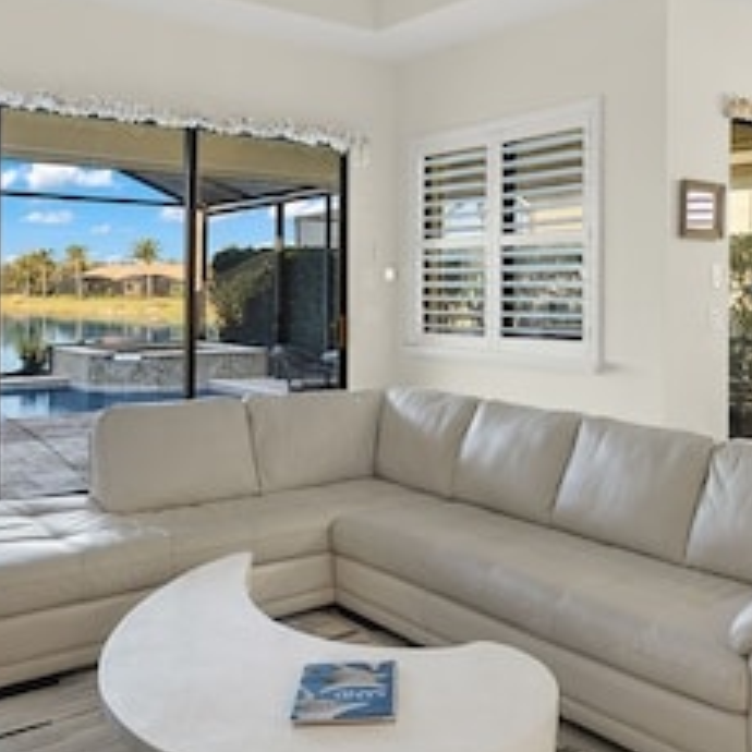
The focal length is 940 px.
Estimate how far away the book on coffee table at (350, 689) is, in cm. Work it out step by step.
Edges: (294, 694), (397, 691)
Real span ≈ 21.8 cm
Span in pixels = √((397 − 294)² + (694 − 691)²) = 103 px
Distance from the camera = focal length × real span ÷ span in pixels = 940 × 21.8 ÷ 103 = 199.0 cm
